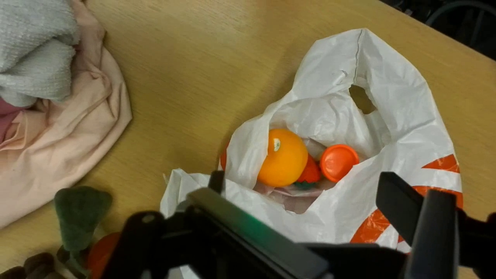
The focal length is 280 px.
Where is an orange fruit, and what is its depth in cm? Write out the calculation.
Position in the image: (285, 162)
Endpoints: (278, 186), (291, 132)
Span in pixels = √((291 − 278)² + (186 − 132)²) = 56 px
Physical span ≈ 7.0 cm
Distance = focal length × physical span ÷ span in pixels = 280 × 7.0 ÷ 56 = 35.0 cm
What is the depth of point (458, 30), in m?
1.286
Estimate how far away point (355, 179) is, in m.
0.333
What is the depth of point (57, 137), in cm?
36.9
